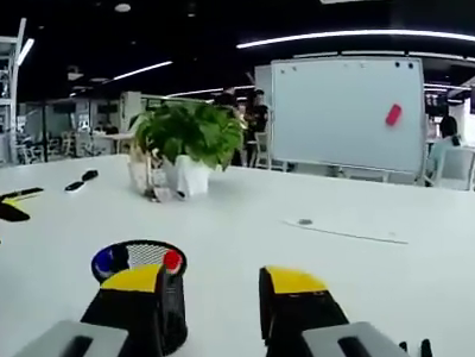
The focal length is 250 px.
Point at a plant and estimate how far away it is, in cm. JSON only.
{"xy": [204, 132], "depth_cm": 70.9}
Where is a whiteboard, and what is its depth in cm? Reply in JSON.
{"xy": [331, 102], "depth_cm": 122.0}
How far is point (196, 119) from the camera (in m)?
0.730
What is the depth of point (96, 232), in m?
0.485
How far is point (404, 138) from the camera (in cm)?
97.0
